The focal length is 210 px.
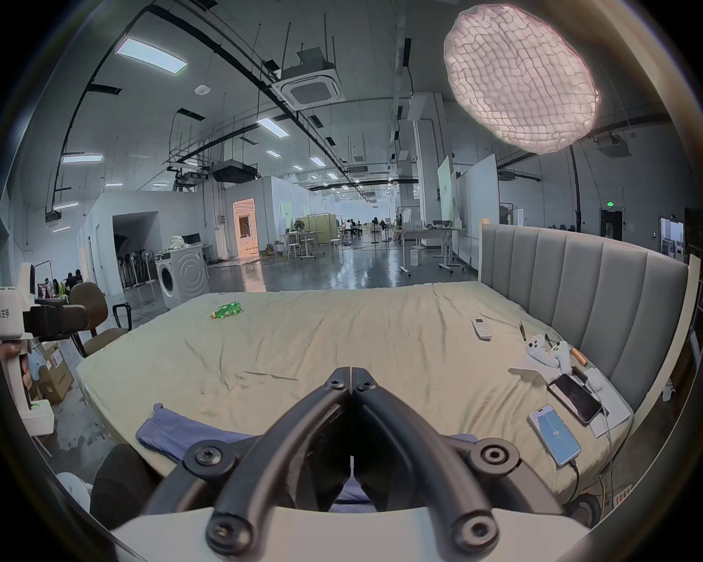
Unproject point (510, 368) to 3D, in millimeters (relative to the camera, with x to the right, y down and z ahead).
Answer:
(417, 230, 411)

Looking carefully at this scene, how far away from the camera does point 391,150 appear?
23.035 ft

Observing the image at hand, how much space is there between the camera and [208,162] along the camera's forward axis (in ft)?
18.162

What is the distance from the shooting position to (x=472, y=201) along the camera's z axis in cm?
300.3

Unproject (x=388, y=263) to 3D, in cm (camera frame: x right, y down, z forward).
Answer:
(79.1, -38.6, 439.2)

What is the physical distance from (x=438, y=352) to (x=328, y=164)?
8.365 metres

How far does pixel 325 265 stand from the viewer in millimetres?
4720

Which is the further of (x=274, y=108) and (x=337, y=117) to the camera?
(x=337, y=117)

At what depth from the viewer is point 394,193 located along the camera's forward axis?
23.557 feet

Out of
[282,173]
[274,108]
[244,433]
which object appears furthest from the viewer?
[282,173]

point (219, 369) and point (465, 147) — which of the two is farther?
point (465, 147)

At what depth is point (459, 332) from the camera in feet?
2.078

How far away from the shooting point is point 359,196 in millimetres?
7321

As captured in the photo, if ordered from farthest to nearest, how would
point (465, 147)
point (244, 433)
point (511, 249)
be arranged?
point (465, 147)
point (511, 249)
point (244, 433)

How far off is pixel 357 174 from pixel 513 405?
27.540ft

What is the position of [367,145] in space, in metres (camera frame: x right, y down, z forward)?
(0.637, -5.513, 7.250)

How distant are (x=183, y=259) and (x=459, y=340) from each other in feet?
10.159

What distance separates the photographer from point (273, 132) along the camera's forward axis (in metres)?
3.956

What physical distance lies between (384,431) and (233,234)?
8482mm

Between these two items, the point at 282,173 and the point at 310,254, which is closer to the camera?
the point at 310,254

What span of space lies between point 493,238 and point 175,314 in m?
1.851

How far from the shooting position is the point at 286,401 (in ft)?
1.356

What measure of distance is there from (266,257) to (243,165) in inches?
134.91
